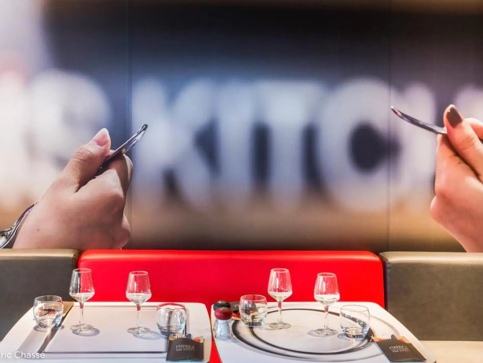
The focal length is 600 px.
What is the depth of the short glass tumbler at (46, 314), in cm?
203.7
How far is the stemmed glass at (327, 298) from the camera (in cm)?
207.4
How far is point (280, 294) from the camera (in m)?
2.137
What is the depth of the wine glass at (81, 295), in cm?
208.0
